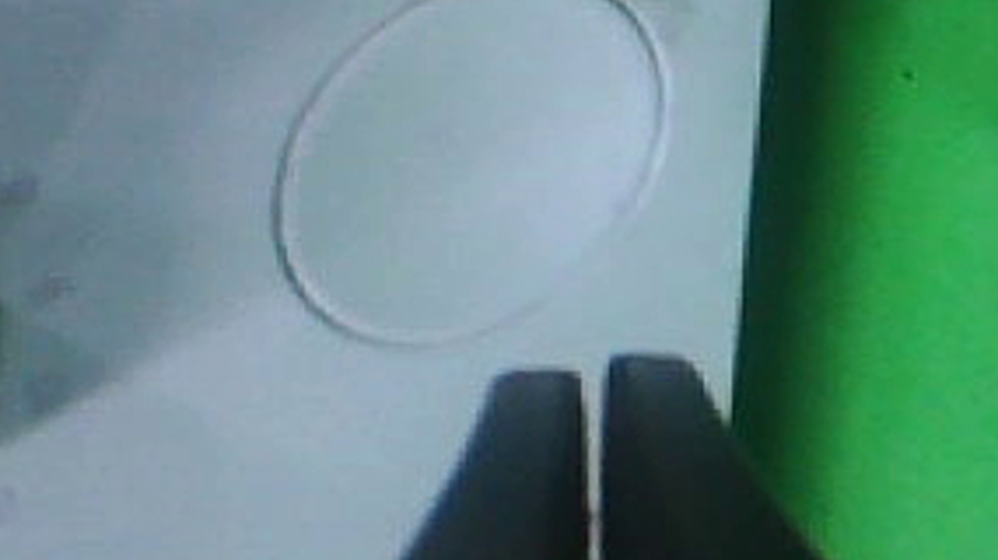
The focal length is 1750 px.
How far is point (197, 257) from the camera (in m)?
0.132
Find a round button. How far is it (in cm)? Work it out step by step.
Position in the image: (474, 155)
Opposite edges: (305, 304), (635, 7)
Size in pixels = sqrt((635 - 305)**2 + (304 - 7)**2) = 444 px
True size ~ 3.5 cm
Depth = focal length * true size / size in pixels = 1750 * 3.5 / 444 = 13.8 cm
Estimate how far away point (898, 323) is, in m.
0.170
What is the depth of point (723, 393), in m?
0.170
